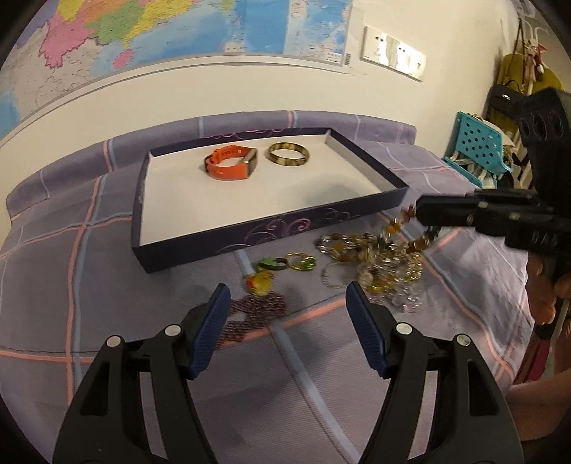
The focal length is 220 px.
Q1. Which of the point at (418, 97) and the point at (337, 309) is at the greater distance from the camera?
A1. The point at (418, 97) is further away.

Q2. Which of the point at (290, 415) and the point at (389, 58) is at the greater distance from the camera?
A2. The point at (389, 58) is further away.

Q3. Which of the point at (315, 166) and the point at (263, 234) is at the greater distance from the camera?
A3. The point at (315, 166) is further away.

Q4. Estimate the camera's range to the point at (204, 381).
A4. Close to 10.3 centimetres.

